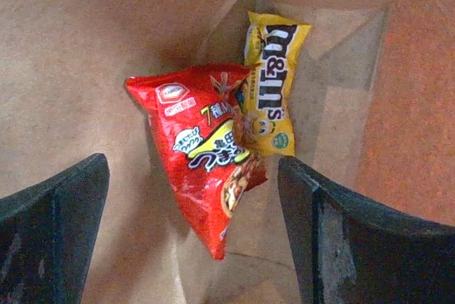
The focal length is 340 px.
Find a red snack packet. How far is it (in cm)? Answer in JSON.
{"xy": [191, 104], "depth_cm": 20.8}
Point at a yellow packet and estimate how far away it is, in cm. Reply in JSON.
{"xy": [275, 38], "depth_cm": 26.8}
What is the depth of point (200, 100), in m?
0.211
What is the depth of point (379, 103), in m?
0.269
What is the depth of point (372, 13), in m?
0.265
